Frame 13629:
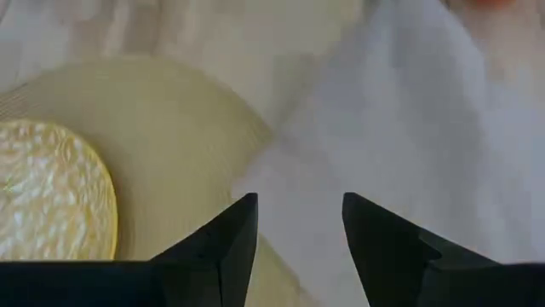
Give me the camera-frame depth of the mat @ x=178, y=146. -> 24.5 centimeters
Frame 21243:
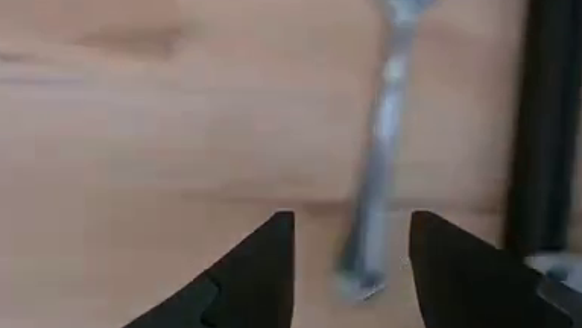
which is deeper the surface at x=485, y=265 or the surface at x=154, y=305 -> the surface at x=154, y=305
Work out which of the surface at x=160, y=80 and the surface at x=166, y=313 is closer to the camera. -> the surface at x=166, y=313
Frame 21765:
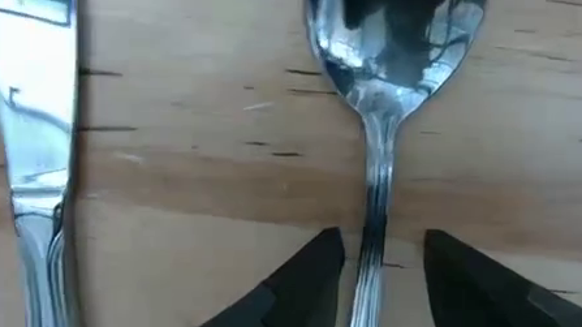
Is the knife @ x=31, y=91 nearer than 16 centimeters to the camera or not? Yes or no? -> yes
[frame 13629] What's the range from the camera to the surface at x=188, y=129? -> 25.0 centimeters
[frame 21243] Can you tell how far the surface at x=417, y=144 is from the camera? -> 21.2 centimeters
